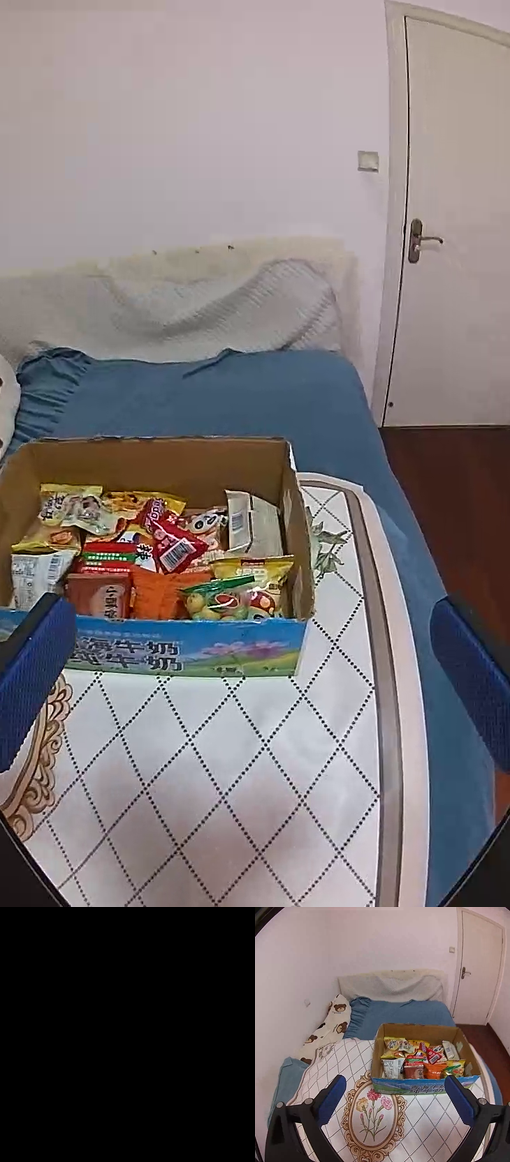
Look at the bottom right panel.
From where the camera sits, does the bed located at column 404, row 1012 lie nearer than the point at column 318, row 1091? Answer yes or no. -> no
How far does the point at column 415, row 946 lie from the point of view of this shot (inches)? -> 47.5 in
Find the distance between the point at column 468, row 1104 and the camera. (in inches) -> 2.2 in
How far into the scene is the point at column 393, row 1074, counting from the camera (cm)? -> 37.9 cm
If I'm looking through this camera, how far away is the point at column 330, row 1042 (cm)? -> 110.8 cm
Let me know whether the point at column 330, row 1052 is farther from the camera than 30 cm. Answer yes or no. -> yes
